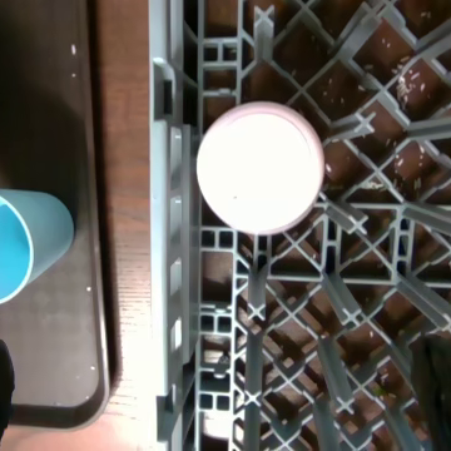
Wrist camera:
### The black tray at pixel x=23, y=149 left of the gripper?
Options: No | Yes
Yes

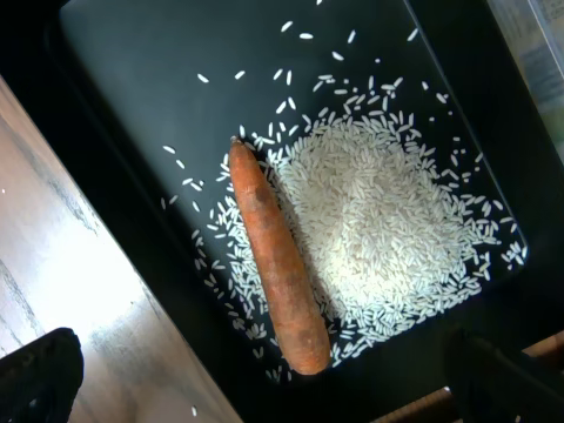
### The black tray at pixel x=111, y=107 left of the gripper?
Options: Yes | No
Yes

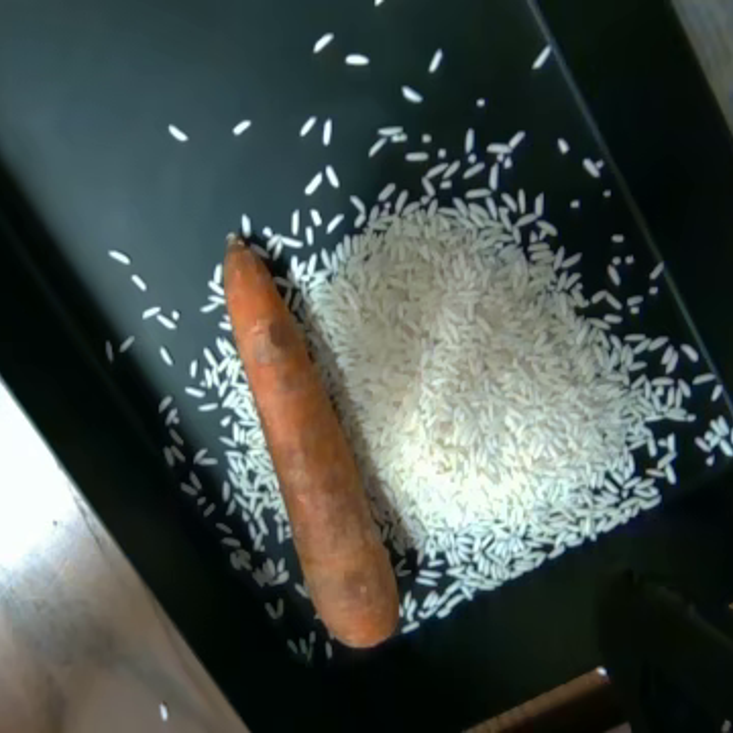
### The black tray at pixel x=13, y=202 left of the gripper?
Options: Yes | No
Yes

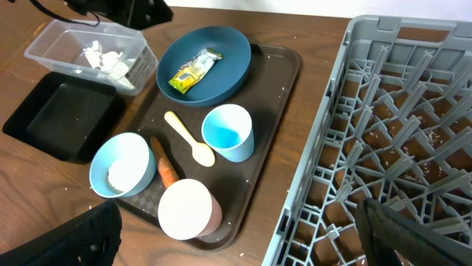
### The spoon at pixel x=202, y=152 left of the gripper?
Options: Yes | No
Yes

